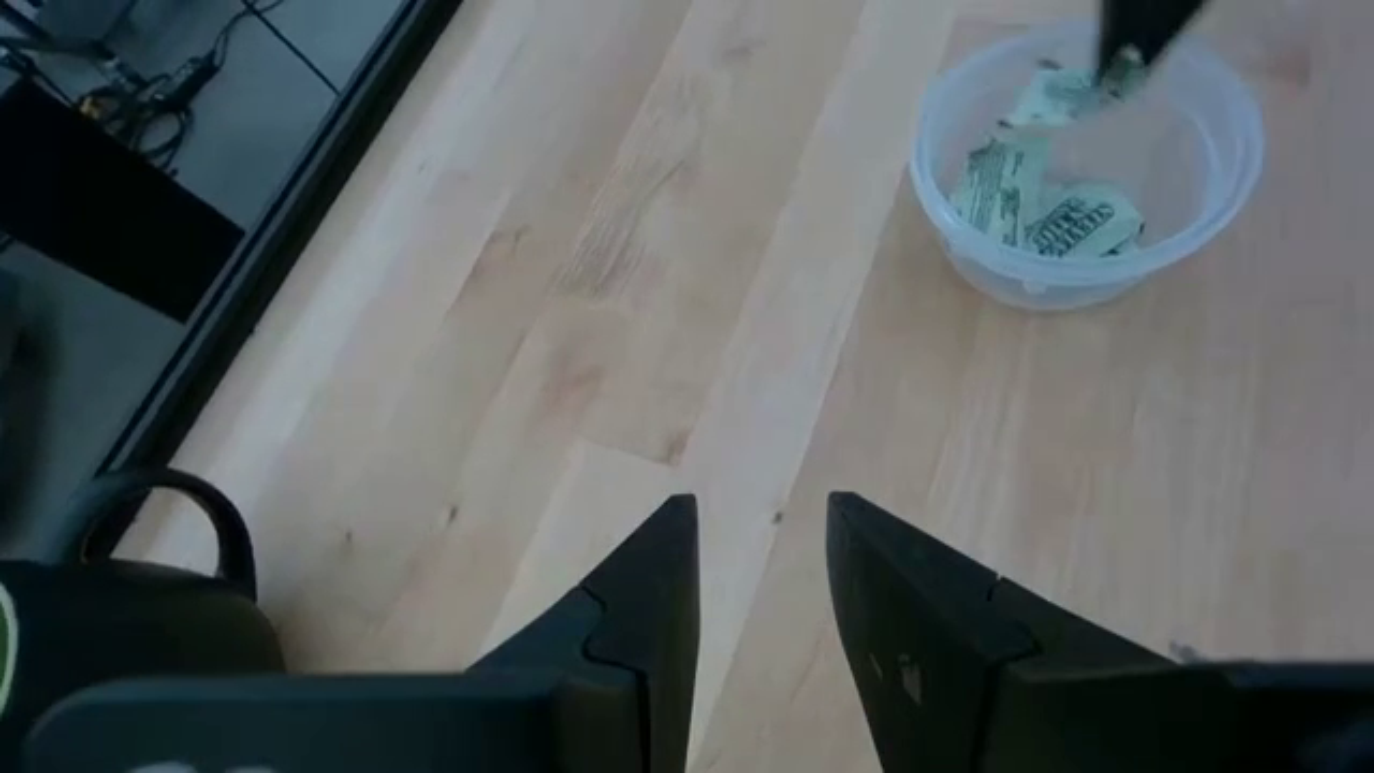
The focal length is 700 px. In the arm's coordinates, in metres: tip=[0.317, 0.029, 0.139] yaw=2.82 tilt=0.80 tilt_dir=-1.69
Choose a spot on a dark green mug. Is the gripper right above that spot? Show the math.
Dark green mug: pixel (108, 619)
Where the gripper would land: (810, 623)
Error right in the picture ≈ -0.215 m
Error up in the picture ≈ -0.003 m
Picture right, in the arm's axes = (cos(yaw), sin(yaw)) = (cos(2.82), sin(2.82)) = (-0.949, 0.316)
Picture up, in the arm's axes = (-sin(yaw), cos(yaw)) = (-0.316, -0.949)
Move = error right × picture right + error up × picture up = -0.215 × (-0.949, 0.316) + (-0.003) × (-0.316, -0.949) = (0.205, -0.065) m
Goal = tip + move = (0.317, 0.029) + (0.205, -0.065) = (0.522, -0.036) m
Distance to move = √(0.205² + (-0.065)²) = 0.215 m
Lined up (within 0.02 m)? 0.215 ≥ 0.02, so no
